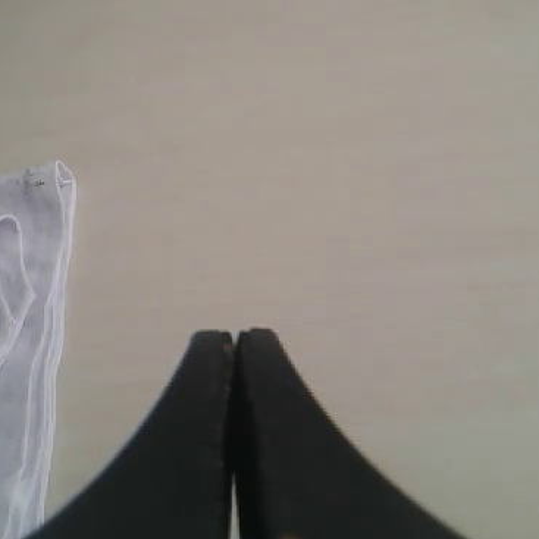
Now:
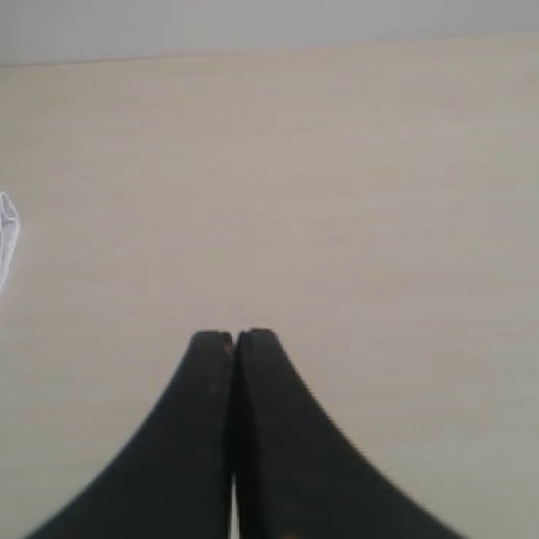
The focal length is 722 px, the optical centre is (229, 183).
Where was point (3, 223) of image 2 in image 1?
[61, 190]
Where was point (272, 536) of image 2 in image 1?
on the gripper
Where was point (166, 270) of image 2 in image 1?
[222, 234]
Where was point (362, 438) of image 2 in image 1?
[414, 413]
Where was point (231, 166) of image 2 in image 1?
[276, 106]
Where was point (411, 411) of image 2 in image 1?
[460, 385]
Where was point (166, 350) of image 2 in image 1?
[229, 323]
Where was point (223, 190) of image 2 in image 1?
[271, 136]
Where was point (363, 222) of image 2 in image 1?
[412, 171]
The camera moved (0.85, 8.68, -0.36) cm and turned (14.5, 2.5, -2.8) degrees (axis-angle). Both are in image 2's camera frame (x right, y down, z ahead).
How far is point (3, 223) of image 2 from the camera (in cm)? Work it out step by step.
In image 1: (61, 190)
Lens distortion: small
Corrected for the turn = (61, 190) rotated by (-14.5, -2.5, 2.8) degrees = (16, 369)
Parallax in y = 369 − 223 = 146 px
Pixels from centre = 369 − 183 = 186 px
Depth = (focal length × move down − pixels from centre × move ahead) / parallax = (722 × 8.68 − 186 × (-0.36)) / 146 = (6266.96 − (-66.96)) / 146 = 6333.92 / 146 = 43.4 cm
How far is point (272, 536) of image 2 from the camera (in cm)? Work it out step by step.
In image 1: it moves with the camera, so can't triangulate
Depth by eye ≈ 6.4 cm
